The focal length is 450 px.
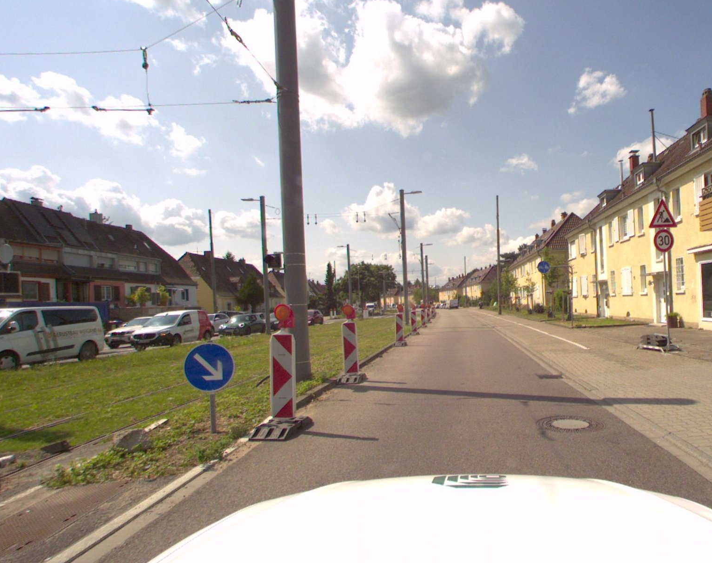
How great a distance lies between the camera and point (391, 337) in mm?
20628

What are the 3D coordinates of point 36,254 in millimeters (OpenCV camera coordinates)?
(-22893, -1838, 40938)

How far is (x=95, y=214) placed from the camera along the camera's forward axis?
5277 centimetres

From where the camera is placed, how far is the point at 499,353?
12.6 m

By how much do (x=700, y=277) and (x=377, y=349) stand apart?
12238 millimetres

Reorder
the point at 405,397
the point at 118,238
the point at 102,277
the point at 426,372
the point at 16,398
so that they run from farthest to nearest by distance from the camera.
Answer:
the point at 118,238, the point at 102,277, the point at 16,398, the point at 426,372, the point at 405,397

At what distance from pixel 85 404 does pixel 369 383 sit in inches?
205

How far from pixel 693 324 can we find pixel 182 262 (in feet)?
204

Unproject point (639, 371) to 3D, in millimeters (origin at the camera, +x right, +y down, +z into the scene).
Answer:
(5499, 1719, 7713)

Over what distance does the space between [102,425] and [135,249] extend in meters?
51.3

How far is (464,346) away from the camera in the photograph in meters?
15.3

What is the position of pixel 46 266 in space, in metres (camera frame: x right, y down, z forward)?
(-22.68, -0.96, 41.67)

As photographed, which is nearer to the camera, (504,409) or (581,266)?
(504,409)

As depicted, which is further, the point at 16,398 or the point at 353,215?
the point at 353,215

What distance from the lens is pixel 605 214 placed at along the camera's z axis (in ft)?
79.4

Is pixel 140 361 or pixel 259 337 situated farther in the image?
pixel 259 337

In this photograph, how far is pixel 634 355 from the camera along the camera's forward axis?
9.85 m

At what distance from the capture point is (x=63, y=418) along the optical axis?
8.55 metres

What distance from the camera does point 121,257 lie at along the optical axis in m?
49.4

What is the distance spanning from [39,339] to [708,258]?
884 inches

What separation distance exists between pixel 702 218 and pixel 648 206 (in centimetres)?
664

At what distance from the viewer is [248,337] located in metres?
27.8

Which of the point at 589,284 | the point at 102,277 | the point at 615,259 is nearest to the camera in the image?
the point at 615,259
